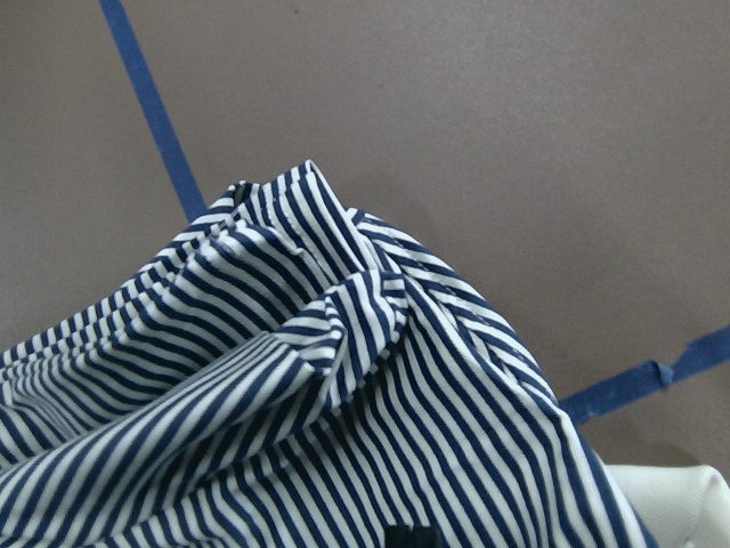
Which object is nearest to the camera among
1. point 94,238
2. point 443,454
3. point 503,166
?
point 443,454

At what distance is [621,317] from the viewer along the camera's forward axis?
0.583 ft

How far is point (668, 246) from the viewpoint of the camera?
177 millimetres

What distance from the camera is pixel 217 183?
0.218 metres

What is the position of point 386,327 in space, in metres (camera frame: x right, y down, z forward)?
(0.006, 0.018, 0.169)

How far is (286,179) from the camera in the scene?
0.620ft

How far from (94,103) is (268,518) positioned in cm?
19.2

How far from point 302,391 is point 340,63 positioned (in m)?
0.129

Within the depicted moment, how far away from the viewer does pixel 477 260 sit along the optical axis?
190 millimetres

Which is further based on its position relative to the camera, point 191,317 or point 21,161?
point 21,161

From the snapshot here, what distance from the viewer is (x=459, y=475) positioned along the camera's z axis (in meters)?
0.161

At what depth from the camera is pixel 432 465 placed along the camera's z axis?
0.166 meters

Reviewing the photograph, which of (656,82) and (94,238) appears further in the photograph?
(94,238)

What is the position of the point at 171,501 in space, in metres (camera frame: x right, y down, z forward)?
(-0.066, 0.077, 0.178)

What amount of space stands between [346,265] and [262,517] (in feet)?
0.291

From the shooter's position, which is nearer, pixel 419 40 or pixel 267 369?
pixel 267 369

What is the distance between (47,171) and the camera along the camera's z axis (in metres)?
0.238

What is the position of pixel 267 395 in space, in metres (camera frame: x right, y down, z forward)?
(-0.031, 0.039, 0.167)

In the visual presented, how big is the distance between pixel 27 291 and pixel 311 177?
5.80 inches

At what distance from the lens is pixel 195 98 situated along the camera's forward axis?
0.740ft

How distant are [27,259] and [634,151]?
0.253 meters

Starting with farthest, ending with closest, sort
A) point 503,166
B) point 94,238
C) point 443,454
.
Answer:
point 94,238 → point 503,166 → point 443,454

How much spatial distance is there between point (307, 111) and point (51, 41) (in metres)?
0.135
